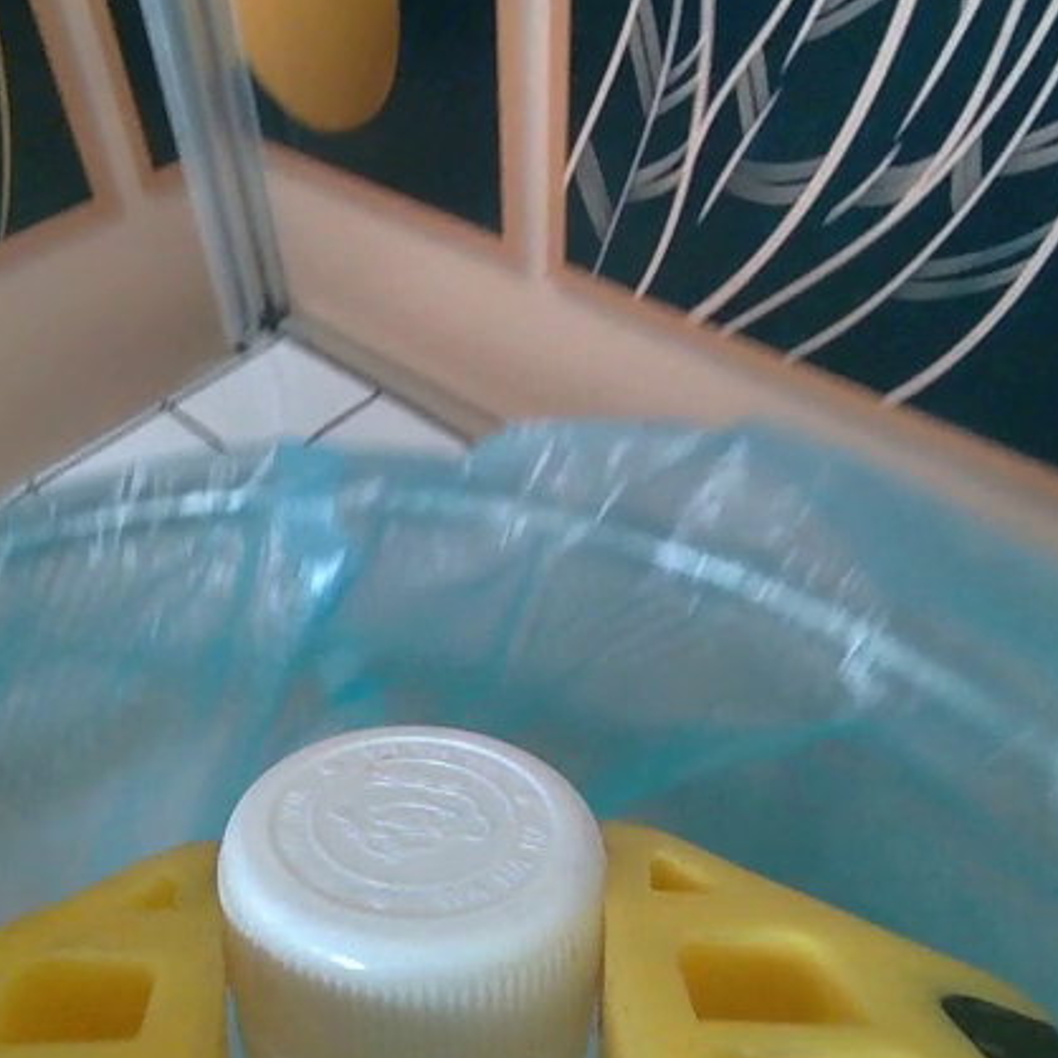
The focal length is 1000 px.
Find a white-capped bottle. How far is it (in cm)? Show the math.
Position in the image: (411, 884)
Opposite edges: (226, 925), (601, 925)
Size in the image = 601 - 226 = 375 px
Real size: about 2.9 cm
Distance = focal length * real size / size in the image = 1000 * 2.9 / 375 = 7.7 cm
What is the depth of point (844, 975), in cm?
6.8
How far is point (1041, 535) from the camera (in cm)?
39.6
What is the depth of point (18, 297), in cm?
63.7
